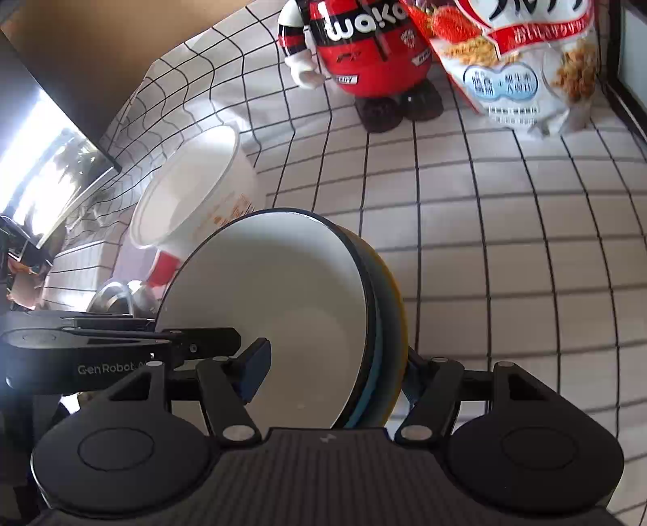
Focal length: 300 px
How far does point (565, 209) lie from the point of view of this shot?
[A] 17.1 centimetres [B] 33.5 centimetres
A
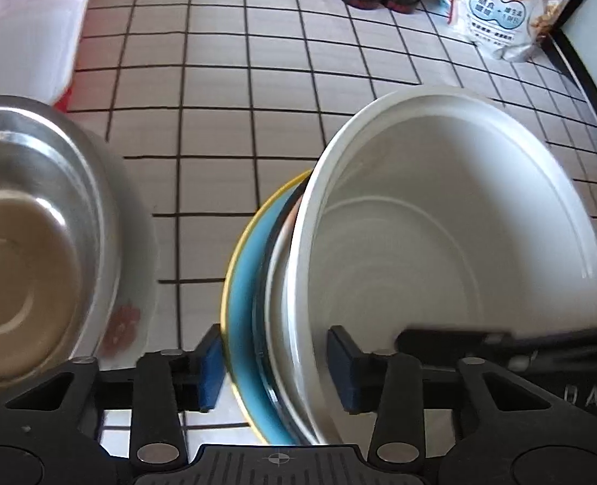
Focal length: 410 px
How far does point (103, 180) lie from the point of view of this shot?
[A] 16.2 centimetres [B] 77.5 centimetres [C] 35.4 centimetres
A
